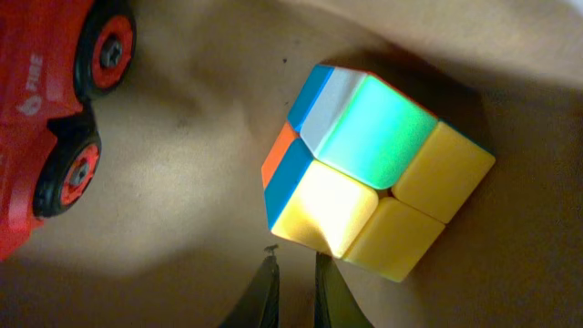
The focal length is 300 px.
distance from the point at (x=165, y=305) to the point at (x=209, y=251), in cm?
approx. 3.9 cm
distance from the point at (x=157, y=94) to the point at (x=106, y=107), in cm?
approx. 2.0 cm
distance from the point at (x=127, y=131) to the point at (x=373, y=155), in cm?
approx. 9.2 cm
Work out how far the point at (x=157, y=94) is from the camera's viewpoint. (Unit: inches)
approx. 4.4 in
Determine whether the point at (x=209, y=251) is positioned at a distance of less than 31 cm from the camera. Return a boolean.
true
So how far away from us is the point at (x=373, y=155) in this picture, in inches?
approx. 3.4 in
